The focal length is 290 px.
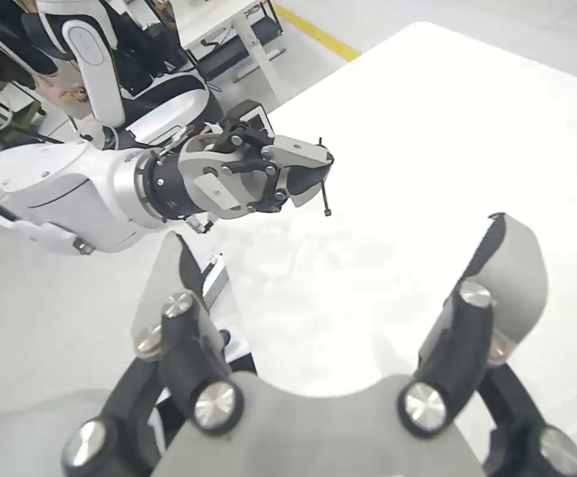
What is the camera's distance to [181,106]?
1.531m

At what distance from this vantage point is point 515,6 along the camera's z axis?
1.183 m

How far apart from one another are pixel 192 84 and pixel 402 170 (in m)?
1.712

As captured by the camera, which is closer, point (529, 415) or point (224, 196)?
point (529, 415)

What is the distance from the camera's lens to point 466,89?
0.384 meters

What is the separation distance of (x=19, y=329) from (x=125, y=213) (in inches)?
87.03

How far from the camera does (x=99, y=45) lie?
1397 millimetres

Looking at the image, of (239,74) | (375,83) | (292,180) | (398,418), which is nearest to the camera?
(398,418)

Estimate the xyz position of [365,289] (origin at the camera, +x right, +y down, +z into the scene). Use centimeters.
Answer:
(10.1, 6.0, 32.9)

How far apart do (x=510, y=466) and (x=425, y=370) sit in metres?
0.028

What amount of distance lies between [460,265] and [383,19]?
2.085 metres

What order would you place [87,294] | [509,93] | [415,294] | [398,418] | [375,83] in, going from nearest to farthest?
[398,418] → [415,294] → [509,93] → [375,83] → [87,294]

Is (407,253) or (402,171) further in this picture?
(402,171)

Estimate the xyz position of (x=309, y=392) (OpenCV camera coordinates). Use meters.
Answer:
(0.030, 0.166, 0.308)

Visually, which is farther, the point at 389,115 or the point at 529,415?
the point at 389,115

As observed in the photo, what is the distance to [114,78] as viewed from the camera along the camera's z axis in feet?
5.028

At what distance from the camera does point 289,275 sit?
0.385m

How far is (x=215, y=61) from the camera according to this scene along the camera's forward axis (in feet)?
7.373

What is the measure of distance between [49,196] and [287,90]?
183.0cm

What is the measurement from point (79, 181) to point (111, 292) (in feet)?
5.343

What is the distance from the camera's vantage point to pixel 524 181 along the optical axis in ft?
0.951

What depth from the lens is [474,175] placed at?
0.322 metres

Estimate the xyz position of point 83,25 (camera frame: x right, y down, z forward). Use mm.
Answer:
(-915, -980, 1325)
